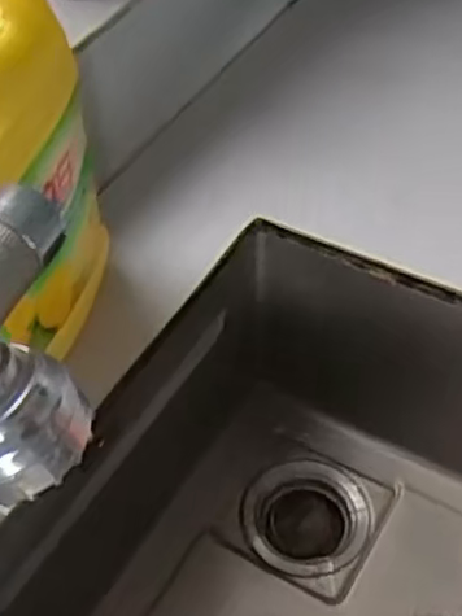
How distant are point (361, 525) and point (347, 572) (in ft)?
0.17

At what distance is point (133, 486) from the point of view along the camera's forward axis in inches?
34.34

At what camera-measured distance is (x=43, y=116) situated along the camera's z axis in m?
0.45

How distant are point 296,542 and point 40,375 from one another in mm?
518

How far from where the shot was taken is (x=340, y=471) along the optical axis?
0.73 meters

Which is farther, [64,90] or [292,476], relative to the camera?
[292,476]

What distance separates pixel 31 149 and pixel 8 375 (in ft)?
0.76

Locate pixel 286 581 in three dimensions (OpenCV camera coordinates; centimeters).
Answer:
(4.4, 22.0, 66.6)

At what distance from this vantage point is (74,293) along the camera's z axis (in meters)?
0.53

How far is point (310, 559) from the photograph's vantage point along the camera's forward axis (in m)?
0.69

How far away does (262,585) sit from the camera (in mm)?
655

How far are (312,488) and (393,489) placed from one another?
0.07 metres

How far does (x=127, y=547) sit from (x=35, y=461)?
2.097 feet

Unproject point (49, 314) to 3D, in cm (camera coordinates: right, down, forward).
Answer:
(-10.9, 0.4, 50.4)

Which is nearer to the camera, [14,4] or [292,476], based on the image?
[14,4]

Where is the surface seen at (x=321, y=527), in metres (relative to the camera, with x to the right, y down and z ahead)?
(0.078, 0.191, 0.725)

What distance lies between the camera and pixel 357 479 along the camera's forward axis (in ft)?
2.38

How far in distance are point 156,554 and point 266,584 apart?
0.315 feet

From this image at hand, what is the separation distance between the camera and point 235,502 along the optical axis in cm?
71.3

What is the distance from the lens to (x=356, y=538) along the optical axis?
71.2 centimetres
